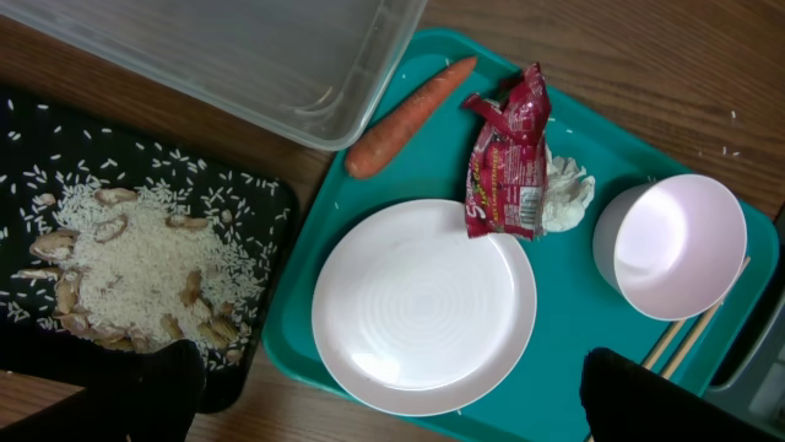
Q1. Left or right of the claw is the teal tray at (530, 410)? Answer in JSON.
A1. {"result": "right"}

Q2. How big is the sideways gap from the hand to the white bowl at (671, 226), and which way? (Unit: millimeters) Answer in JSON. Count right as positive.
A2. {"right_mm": 256}

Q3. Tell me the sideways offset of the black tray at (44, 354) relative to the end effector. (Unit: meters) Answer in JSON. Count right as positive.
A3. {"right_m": -0.265}

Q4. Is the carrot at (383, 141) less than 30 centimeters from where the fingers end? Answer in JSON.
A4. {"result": true}

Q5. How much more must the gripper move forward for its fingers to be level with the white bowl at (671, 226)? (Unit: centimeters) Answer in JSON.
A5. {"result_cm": 25.4}

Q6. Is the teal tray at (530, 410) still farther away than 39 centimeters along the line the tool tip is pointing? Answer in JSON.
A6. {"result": false}

